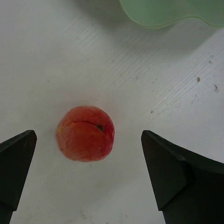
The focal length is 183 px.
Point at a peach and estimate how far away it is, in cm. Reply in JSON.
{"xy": [85, 140], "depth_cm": 18.6}
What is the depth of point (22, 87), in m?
0.226
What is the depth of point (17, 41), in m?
0.213
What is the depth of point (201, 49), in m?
0.223
